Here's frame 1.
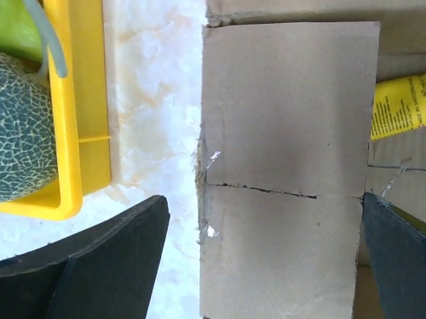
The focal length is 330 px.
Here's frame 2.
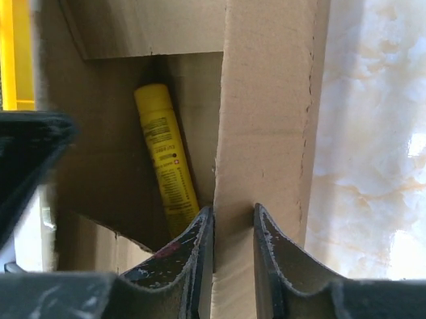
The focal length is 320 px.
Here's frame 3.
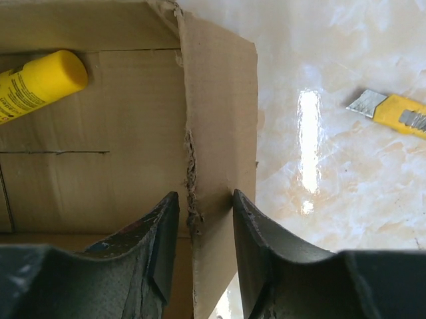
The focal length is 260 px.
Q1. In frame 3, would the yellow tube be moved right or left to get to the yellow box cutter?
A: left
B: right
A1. B: right

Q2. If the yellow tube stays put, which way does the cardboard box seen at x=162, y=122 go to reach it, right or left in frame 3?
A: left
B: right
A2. A: left

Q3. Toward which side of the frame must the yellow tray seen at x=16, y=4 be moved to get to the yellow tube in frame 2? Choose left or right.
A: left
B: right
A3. B: right

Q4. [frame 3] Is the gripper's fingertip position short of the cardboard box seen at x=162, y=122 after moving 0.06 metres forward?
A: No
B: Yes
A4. B: Yes

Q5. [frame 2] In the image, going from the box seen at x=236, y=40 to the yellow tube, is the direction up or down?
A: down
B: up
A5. A: down

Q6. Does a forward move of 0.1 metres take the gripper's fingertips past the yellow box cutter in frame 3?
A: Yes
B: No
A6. A: Yes

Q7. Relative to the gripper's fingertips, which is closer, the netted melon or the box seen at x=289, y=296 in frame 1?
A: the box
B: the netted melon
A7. A: the box

